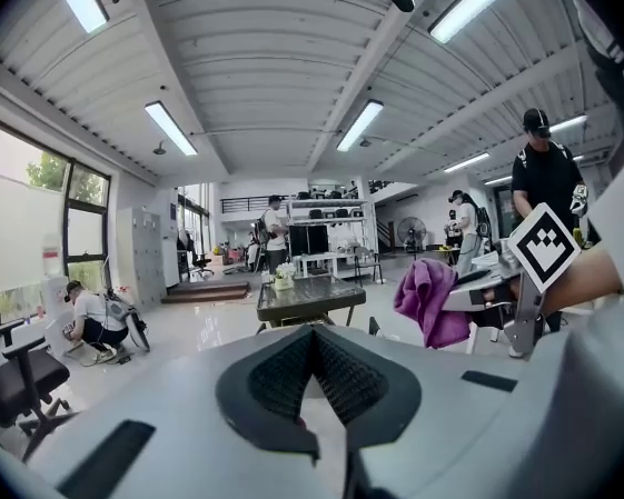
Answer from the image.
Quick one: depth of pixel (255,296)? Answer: Approximately 327.9 centimeters.
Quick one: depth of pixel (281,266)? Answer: Approximately 120.8 centimeters.
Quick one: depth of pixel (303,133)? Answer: Approximately 268.3 centimeters.
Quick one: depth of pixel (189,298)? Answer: Approximately 294.2 centimeters.
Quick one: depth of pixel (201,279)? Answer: Approximately 401.7 centimeters.
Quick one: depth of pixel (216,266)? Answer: Approximately 519.7 centimeters.
